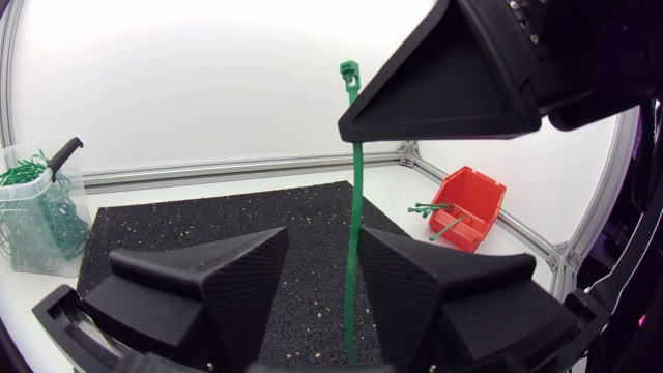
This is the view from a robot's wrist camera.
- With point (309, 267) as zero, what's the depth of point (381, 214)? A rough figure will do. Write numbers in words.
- seventeen centimetres
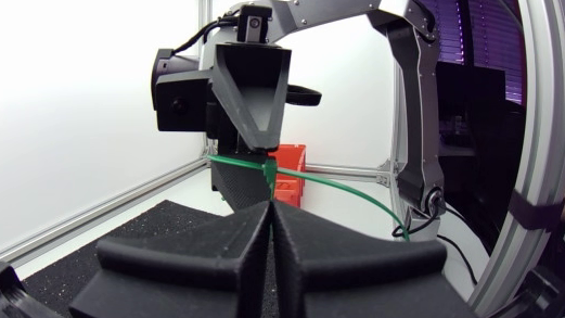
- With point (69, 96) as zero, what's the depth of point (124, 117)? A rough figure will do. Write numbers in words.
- eighteen centimetres
